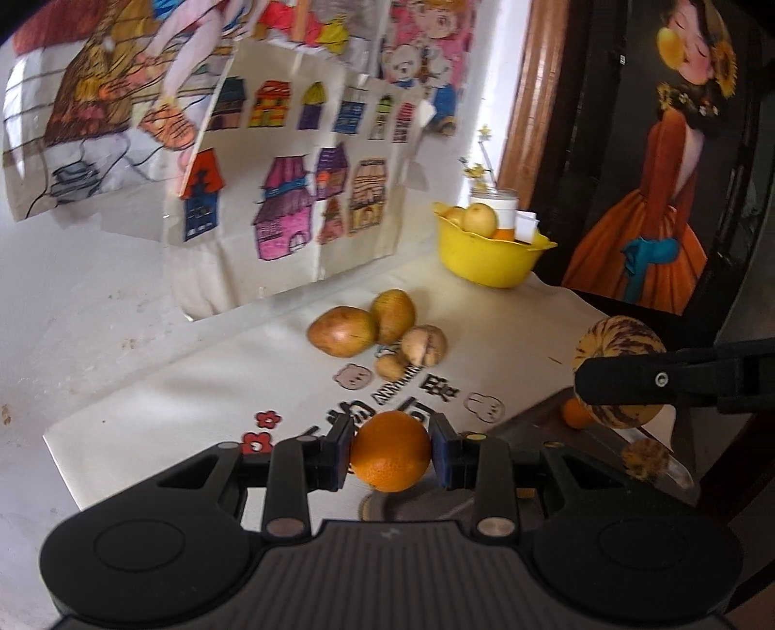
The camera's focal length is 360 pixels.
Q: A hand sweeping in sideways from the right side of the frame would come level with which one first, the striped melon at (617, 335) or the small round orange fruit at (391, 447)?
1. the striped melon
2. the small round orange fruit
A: 1
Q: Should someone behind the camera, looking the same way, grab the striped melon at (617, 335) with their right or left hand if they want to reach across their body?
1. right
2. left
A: 2
